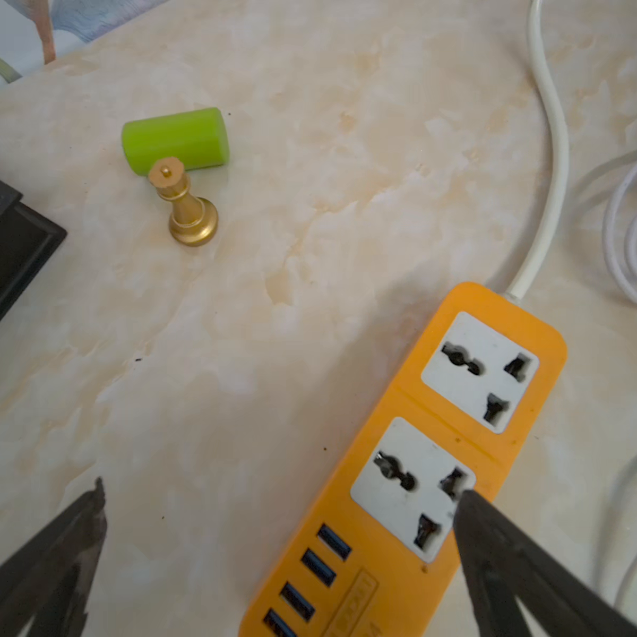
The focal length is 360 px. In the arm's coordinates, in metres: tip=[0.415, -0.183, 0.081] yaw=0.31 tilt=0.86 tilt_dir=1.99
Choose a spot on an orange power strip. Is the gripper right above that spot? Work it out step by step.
Orange power strip: at (369, 562)
Where the gripper would land: (301, 492)
Error right in the image ≈ 0.025 m
Error up in the image ≈ -0.020 m
Image right, in the arm's axes = (cos(yaw), sin(yaw)) = (cos(0.31), sin(0.31)) = (0.952, 0.305)
Image up, in the arm's axes = (-sin(yaw), cos(yaw)) = (-0.305, 0.952)
Move = error right × image right + error up × image up = 0.025 × (0.952, 0.305) + (-0.020) × (-0.305, 0.952) = (0.030, -0.011) m
New position = tip + move = (0.415, -0.183) + (0.030, -0.011) = (0.445, -0.194) m
Distance to move = √(0.030² + (-0.011)²) = 0.032 m
Lined up (within 0.02 m)? 0.032 ≥ 0.02, so no
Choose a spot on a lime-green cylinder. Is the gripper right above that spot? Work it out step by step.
Lime-green cylinder: at (185, 136)
Where the gripper would land: (301, 492)
Error right in the image ≈ -0.060 m
Error up in the image ≈ 0.173 m
Image right, in the arm's axes = (cos(yaw), sin(yaw)) = (cos(0.31), sin(0.31)) = (0.952, 0.305)
Image up, in the arm's axes = (-sin(yaw), cos(yaw)) = (-0.305, 0.952)
Move = error right × image right + error up × image up = -0.060 × (0.952, 0.305) + 0.173 × (-0.305, 0.952) = (-0.110, 0.146) m
New position = tip + move = (0.415, -0.183) + (-0.110, 0.146) = (0.305, -0.037) m
Distance to move = √((-0.110)² + 0.146²) = 0.183 m
Lined up (within 0.02 m)? 0.183 ≥ 0.02, so no
